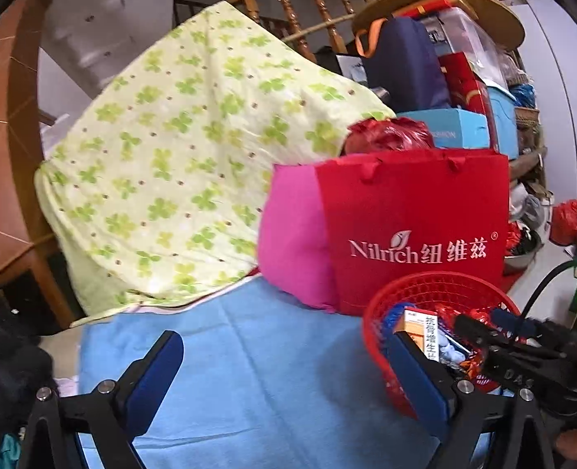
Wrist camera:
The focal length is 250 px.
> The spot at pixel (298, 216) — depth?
603 mm
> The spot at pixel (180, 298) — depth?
832 mm
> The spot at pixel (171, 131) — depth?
952 mm
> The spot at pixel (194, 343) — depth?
567 mm
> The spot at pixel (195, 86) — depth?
959 mm
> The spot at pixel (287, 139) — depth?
772 mm
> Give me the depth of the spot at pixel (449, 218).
332 mm
